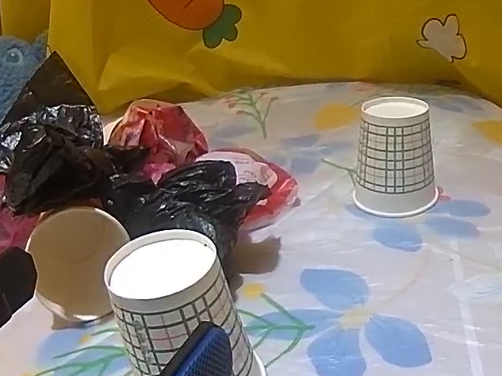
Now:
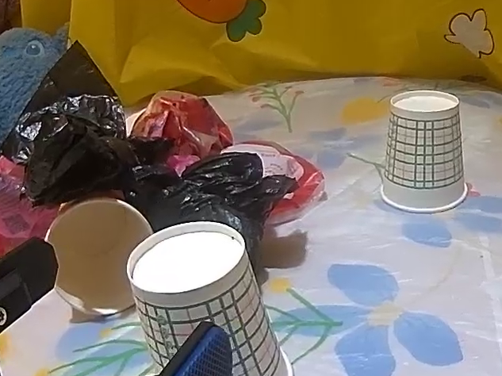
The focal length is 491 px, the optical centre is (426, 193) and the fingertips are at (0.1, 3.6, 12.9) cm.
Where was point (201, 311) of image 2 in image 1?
[175, 316]
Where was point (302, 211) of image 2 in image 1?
[276, 217]
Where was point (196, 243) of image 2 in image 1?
[170, 250]
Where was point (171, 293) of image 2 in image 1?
[147, 299]
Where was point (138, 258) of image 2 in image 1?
[115, 266]
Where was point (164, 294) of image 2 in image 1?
[140, 300]
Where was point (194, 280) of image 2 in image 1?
[168, 286]
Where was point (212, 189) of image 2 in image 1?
[186, 197]
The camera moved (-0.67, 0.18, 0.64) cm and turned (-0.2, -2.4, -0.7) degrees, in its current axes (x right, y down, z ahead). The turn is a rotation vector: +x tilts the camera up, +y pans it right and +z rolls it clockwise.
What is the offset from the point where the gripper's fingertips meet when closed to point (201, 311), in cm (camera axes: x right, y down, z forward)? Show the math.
Same point in image 1: (175, 316)
Lens distortion: too large to triangulate
Depth by eye ~ 16.3 cm
Right of the camera ~ -8.3 cm
Down from the camera ~ 4.3 cm
Offset = (right, down, depth) - fingertips = (-8.3, 4.3, 16.3) - (0.1, 3.6, 12.9) = (-8.4, 0.7, 3.4) cm
Between the fingers? no
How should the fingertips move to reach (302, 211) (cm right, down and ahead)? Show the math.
Same point in image 1: (276, 217)
Lens distortion: small
With the camera's turn undone = (276, 217) rotated by (0.2, 2.4, 0.7) degrees = (298, 213)
Shift in x = 298 - 302 = -4 px, too small to triangulate
Depth by eye ~ 36.0 cm
Right of the camera ~ -9.3 cm
Down from the camera ~ 1.4 cm
Offset = (right, down, depth) - fingertips = (-9.3, 1.4, 36.0) - (0.1, 3.6, 12.9) = (-9.4, -2.2, 23.1) cm
Between the fingers? no
